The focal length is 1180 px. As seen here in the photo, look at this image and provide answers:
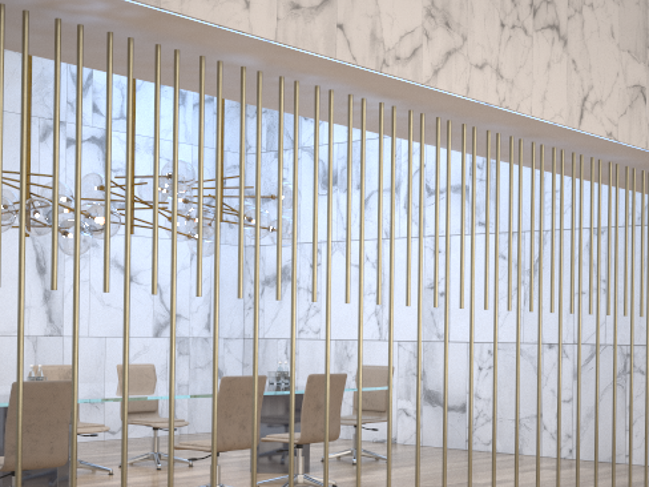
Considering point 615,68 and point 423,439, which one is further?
point 423,439

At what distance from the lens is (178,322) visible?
15101 millimetres

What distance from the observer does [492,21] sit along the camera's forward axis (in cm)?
609

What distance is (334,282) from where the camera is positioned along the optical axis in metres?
15.0

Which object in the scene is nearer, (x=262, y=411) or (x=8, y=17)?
(x=8, y=17)

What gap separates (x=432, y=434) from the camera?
1386cm

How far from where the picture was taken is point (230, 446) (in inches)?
352

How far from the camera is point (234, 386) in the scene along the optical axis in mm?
8916

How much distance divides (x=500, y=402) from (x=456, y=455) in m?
0.86

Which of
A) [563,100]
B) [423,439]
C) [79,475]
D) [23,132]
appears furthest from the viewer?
[423,439]

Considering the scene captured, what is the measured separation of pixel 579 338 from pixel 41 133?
8203mm

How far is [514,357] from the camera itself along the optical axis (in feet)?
43.3

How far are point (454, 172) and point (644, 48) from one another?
654 cm

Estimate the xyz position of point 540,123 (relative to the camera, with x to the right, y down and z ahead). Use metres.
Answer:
(1.19, -0.66, 6.56)

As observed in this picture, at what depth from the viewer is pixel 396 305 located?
1434 centimetres

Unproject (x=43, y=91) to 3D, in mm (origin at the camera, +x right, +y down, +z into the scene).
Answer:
(-3223, -1735, 13683)

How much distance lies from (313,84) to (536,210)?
26.0 feet

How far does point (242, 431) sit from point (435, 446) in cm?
525

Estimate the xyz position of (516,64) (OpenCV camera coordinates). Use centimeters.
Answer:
(101, -93, 625)

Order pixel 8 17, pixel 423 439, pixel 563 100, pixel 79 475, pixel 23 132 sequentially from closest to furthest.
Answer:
pixel 23 132, pixel 8 17, pixel 563 100, pixel 79 475, pixel 423 439

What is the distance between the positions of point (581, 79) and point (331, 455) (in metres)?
6.35

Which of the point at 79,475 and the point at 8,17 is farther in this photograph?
the point at 79,475

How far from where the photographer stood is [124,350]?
4.51m
